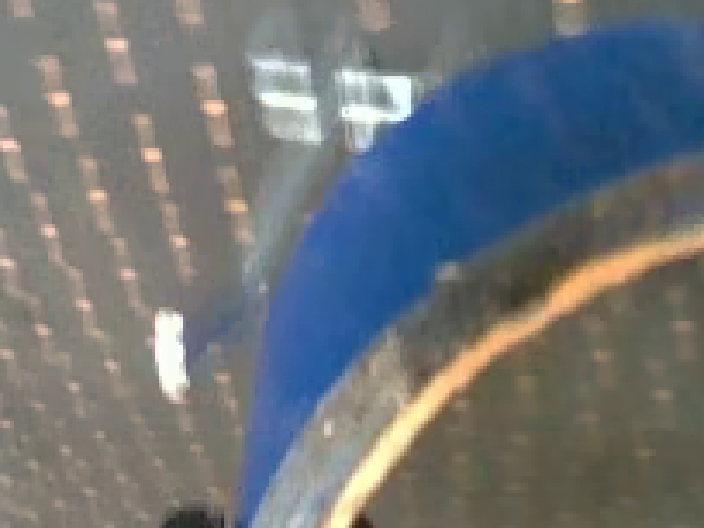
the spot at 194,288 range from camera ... 219 mm
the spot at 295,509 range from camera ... 82 mm
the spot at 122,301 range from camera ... 227 mm
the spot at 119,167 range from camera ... 192 mm
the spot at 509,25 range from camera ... 159 mm
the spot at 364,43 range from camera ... 163 mm
